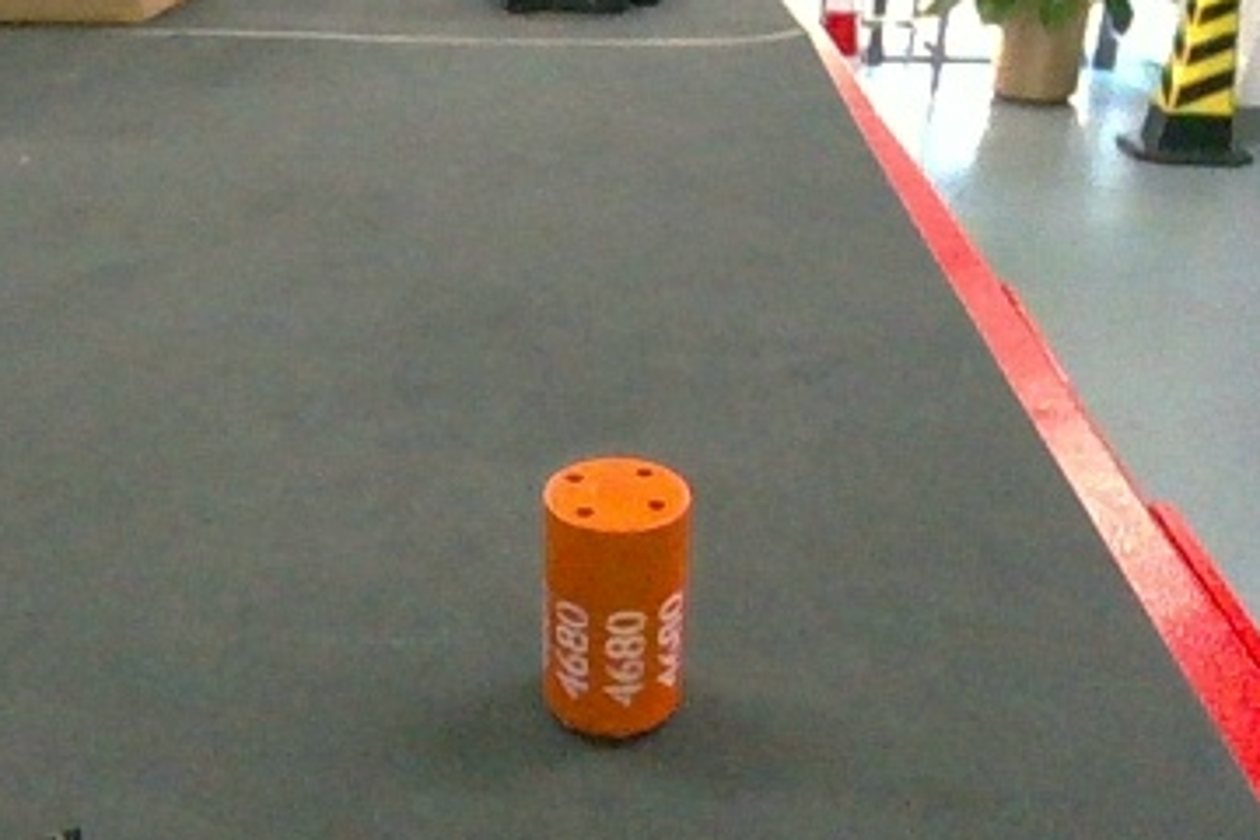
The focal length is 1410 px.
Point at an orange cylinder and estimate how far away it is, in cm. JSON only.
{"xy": [614, 512], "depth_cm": 41.2}
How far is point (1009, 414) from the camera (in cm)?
66.7
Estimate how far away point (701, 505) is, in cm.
57.9
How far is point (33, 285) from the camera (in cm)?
81.5
